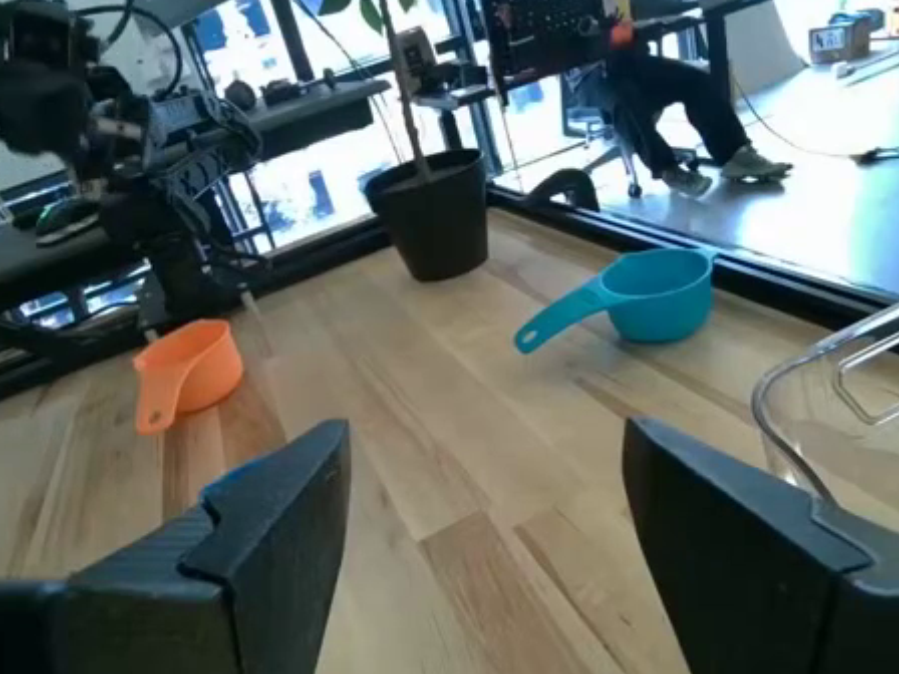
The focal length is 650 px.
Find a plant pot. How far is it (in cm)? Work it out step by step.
Location: (432, 213)
Edge pixels: (388, 234), (484, 202)
Size in pixels = √((484 − 388)² + (234 − 202)²) = 101 px
Real size ≈ 9.5 cm
Distance from the camera = focal length × real size ÷ size in pixels = 650 × 9.5 ÷ 101 = 61.1 cm
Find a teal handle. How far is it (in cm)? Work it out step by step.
Location: (588, 299)
Edge pixels: (516, 340), (607, 291)
Size in pixels = √((607 − 516)² + (340 − 291)²) = 103 px
Real size ≈ 6.7 cm
Distance from the camera = focal length × real size ÷ size in pixels = 650 × 6.7 ÷ 103 = 42.3 cm
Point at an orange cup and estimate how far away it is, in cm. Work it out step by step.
Location: (187, 364)
Edge pixels: (140, 395), (235, 347)
Size in pixels = √((235 − 140)² + (395 − 347)²) = 106 px
Real size ≈ 8.2 cm
Distance from the camera = focal length × real size ÷ size in pixels = 650 × 8.2 ÷ 106 = 50.3 cm
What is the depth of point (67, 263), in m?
1.022
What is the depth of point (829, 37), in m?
3.461
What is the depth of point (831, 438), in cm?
31.2
